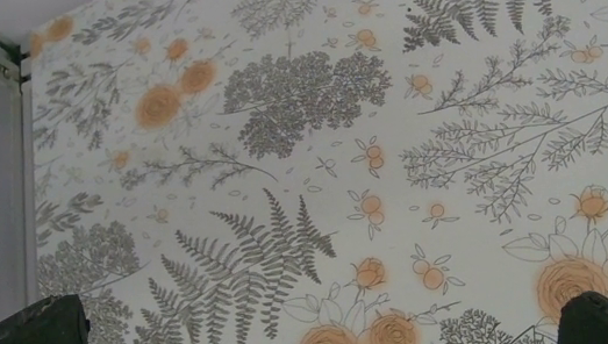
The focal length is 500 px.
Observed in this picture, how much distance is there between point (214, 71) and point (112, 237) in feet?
0.50

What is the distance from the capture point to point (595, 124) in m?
0.31

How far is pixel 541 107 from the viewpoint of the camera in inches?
12.63

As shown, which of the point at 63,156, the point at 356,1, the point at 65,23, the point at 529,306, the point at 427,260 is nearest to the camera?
the point at 529,306

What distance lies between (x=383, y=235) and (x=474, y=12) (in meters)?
0.18

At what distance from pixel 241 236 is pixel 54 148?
0.20 m

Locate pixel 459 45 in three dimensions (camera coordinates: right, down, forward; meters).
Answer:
(0.111, -0.090, 0.352)

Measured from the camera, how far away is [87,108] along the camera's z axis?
17.11 inches

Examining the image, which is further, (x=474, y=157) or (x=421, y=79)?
(x=421, y=79)

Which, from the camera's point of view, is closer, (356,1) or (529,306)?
(529,306)

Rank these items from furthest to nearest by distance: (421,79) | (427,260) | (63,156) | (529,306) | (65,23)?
(65,23)
(63,156)
(421,79)
(427,260)
(529,306)

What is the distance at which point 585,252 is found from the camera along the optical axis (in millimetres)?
287

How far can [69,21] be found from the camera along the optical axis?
1.577ft

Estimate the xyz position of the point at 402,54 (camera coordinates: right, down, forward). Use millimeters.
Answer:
(73, -87, 363)

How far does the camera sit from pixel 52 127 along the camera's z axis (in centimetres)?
43.9

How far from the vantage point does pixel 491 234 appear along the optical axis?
305mm

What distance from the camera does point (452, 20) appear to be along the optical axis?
1.183ft

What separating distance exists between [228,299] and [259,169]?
92 mm

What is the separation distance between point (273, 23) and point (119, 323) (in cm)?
25.5

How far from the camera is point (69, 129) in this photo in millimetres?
433

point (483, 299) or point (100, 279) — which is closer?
point (483, 299)

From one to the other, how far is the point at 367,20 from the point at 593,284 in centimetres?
23.5

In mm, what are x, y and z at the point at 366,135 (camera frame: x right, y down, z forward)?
(44, -26, 350)
